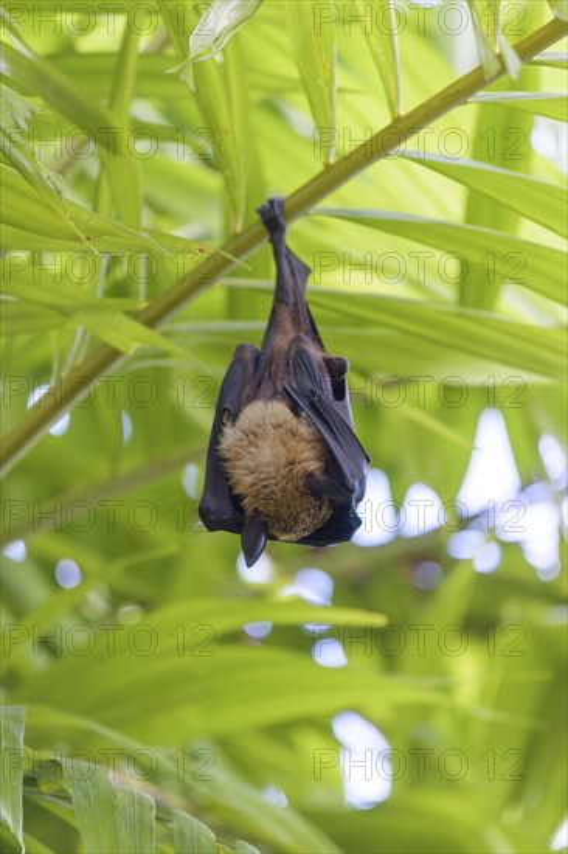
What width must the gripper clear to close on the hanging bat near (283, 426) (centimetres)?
9.7 cm.
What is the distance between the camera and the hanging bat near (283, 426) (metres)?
1.413 m.
